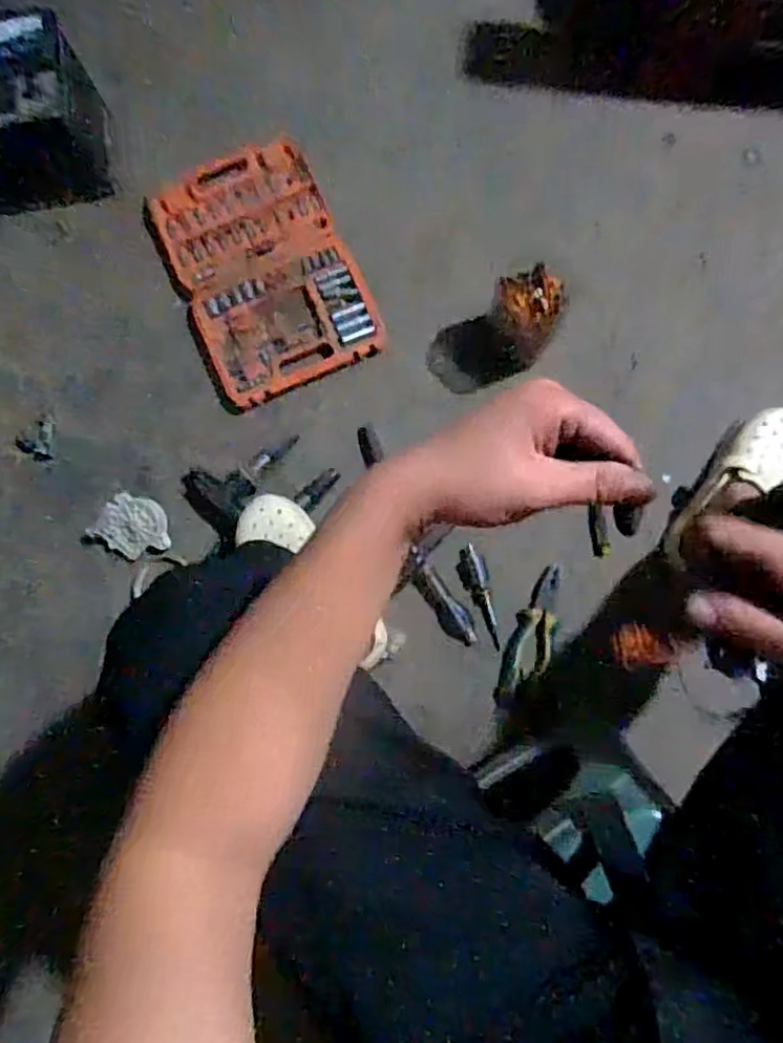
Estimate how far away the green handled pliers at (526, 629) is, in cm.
90.9
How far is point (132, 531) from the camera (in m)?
0.931
